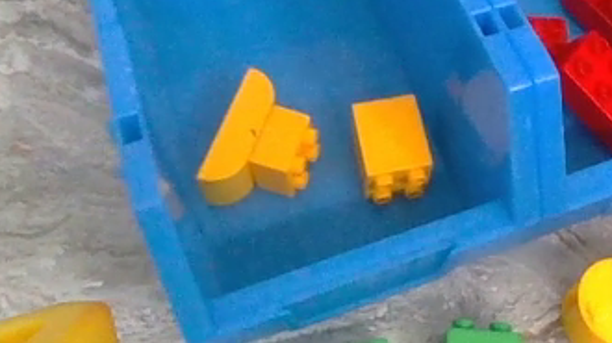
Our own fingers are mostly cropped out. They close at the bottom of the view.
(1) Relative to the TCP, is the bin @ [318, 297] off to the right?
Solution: No.
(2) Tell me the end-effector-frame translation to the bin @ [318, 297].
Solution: 21 millimeters to the left, 139 millimeters down, 156 millimeters forward.
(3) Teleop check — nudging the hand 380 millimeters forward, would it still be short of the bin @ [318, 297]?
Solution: No.
